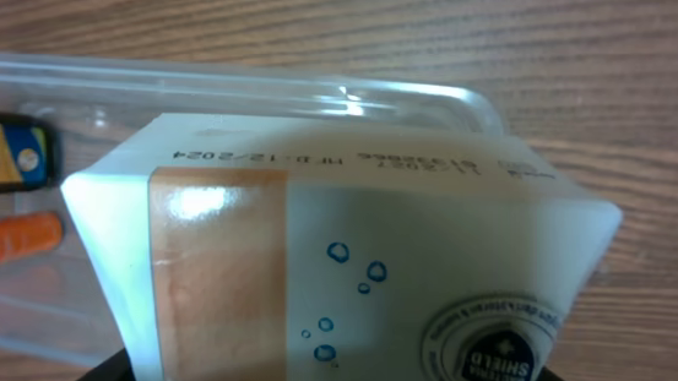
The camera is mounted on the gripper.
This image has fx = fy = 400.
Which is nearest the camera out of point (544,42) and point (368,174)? point (368,174)
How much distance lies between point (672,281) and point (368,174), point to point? 10.1in
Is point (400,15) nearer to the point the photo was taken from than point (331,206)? no
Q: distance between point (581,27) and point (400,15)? 3.9in
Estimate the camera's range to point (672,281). 9.0in
